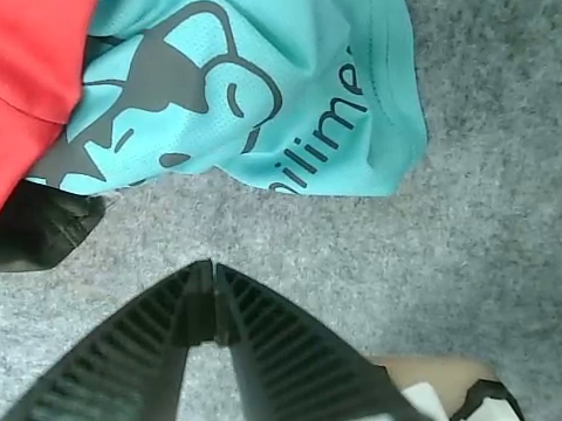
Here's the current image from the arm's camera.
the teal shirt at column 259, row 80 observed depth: 0.156 meters
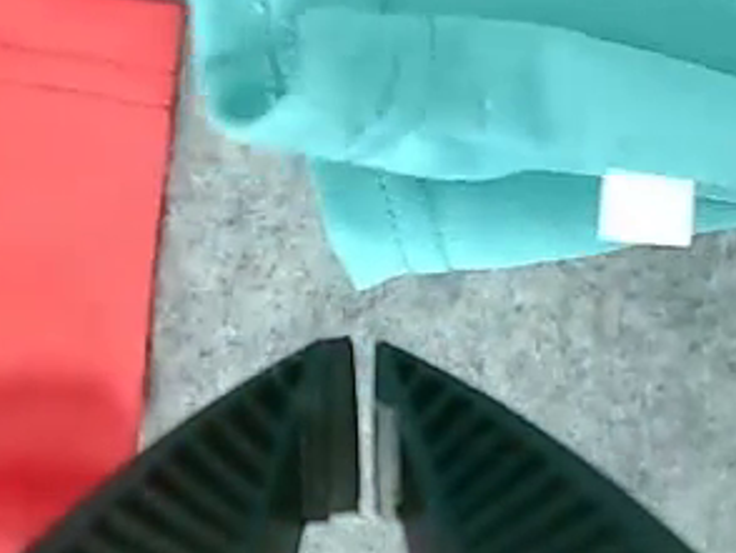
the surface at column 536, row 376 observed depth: 0.213 meters
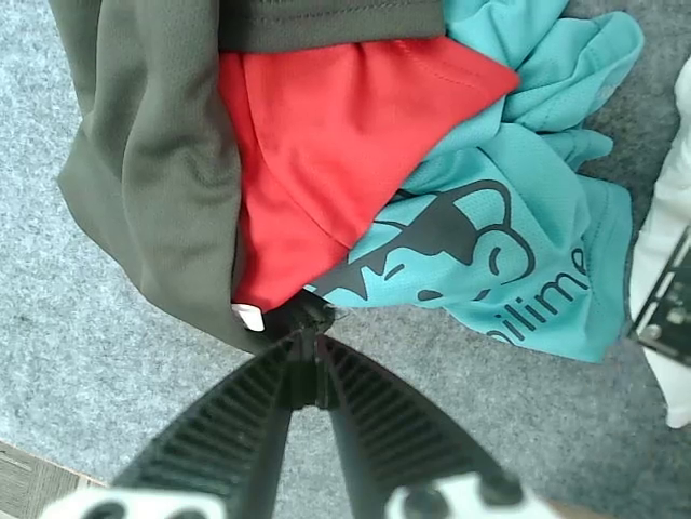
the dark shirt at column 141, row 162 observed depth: 0.176 meters
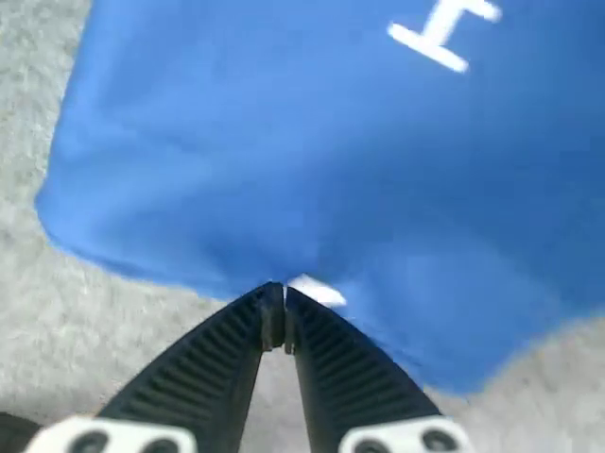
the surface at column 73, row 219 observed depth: 0.159 meters
